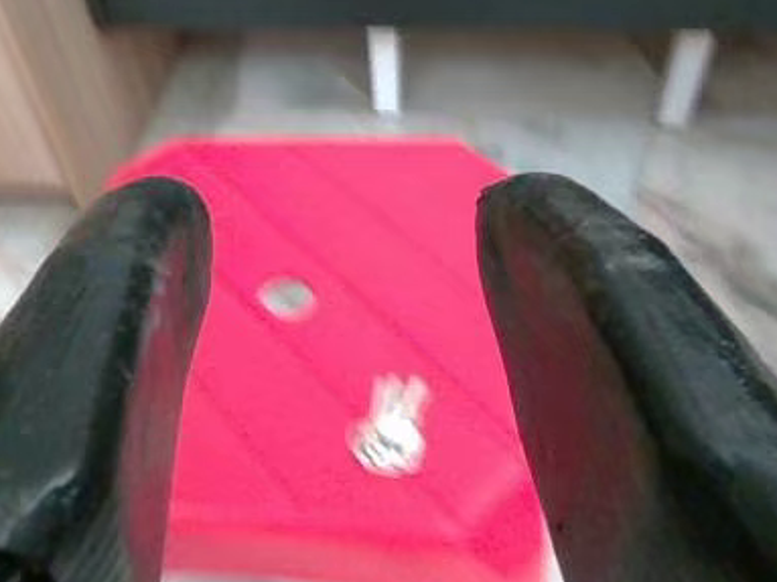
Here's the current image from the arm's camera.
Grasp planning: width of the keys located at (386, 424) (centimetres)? Side to side, the width of the keys located at (386, 424) is about 2.9 cm.
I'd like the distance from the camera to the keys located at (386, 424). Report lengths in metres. Seen from the camera, the keys located at (386, 424) lies at a depth of 0.388 m.
